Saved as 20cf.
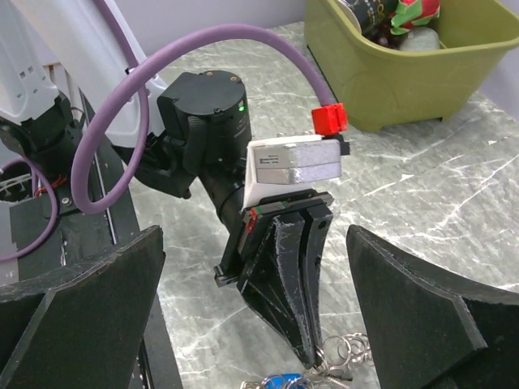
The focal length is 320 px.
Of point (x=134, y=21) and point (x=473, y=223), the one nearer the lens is point (x=473, y=223).
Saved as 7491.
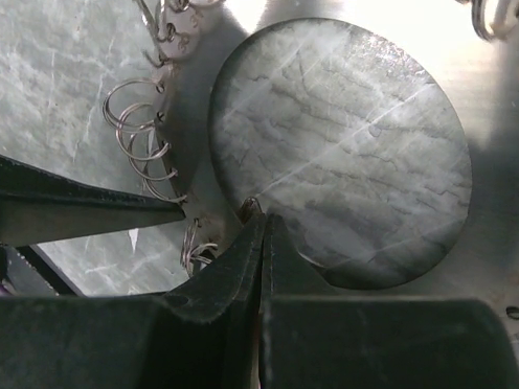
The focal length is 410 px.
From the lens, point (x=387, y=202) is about 11.9 cm away.
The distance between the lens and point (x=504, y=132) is 9.0 cm.
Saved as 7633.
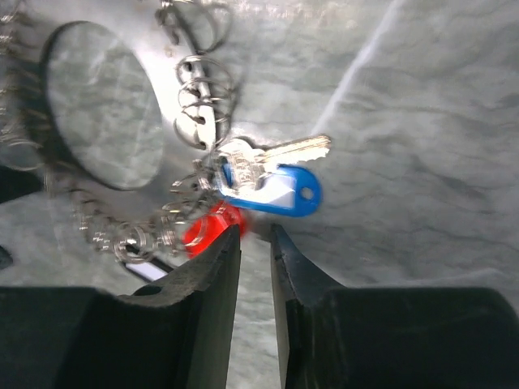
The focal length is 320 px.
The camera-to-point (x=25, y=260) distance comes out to 27.7 cm.
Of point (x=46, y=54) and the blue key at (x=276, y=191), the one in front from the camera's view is the blue key at (x=276, y=191).
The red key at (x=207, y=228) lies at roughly 16.4 cm from the camera.
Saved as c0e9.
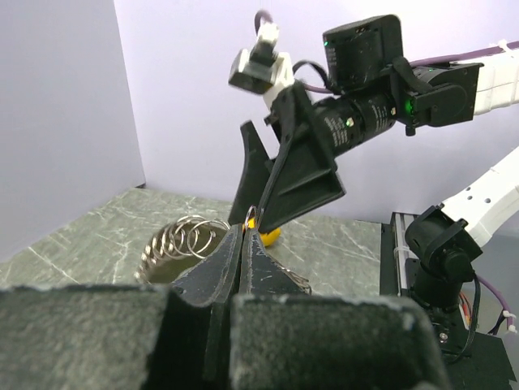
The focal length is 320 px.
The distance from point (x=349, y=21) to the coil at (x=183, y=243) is 63.1 cm.
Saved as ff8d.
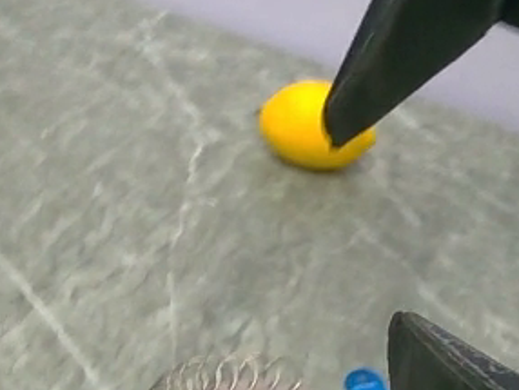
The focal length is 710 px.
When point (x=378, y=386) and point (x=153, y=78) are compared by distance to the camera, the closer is point (x=378, y=386).
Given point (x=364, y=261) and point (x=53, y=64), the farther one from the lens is point (x=53, y=64).
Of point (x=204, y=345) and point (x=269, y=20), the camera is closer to point (x=204, y=345).
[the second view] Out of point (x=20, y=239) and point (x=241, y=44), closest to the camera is point (x=241, y=44).
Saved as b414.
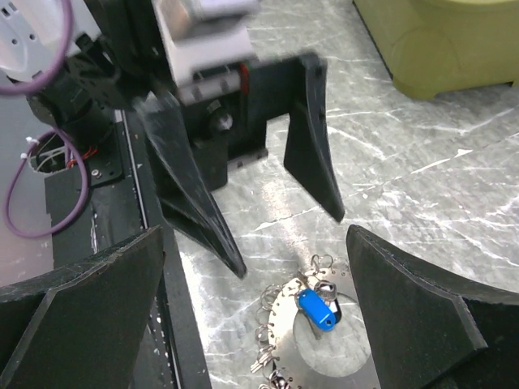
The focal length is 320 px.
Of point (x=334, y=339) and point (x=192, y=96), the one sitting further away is point (x=334, y=339).
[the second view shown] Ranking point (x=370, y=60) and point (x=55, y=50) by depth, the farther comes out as point (x=55, y=50).
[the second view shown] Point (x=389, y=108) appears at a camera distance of 10.5 cm.
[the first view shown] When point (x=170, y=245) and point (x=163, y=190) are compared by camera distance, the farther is point (x=170, y=245).
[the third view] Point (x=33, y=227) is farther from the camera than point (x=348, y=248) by 11.0 cm.
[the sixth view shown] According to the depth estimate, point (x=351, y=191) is 43.3 cm from the camera.
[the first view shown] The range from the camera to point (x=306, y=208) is 23.1 cm.
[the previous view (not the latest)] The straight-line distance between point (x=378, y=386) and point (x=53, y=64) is 42.7 cm.
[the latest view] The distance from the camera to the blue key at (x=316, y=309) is 34.9 cm.
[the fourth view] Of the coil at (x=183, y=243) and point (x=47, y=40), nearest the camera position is the coil at (x=183, y=243).
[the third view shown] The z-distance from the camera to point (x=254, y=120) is 13.3 cm.
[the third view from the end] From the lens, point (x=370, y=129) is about 32.1 cm away.
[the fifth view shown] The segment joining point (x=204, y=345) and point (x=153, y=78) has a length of 31.8 cm.
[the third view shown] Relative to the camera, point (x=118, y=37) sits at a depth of 14.5 cm.
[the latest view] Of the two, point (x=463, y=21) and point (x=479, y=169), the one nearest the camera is point (x=463, y=21).
